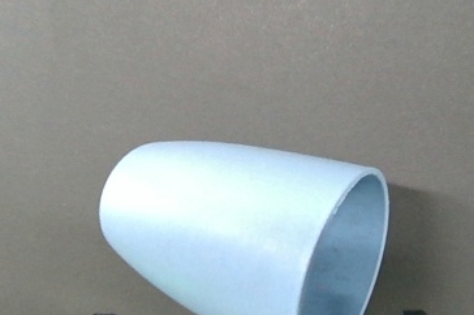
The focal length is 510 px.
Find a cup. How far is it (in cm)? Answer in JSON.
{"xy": [261, 238], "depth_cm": 16.4}
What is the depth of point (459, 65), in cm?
20.5
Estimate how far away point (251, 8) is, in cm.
24.2
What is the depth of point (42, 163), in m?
0.302
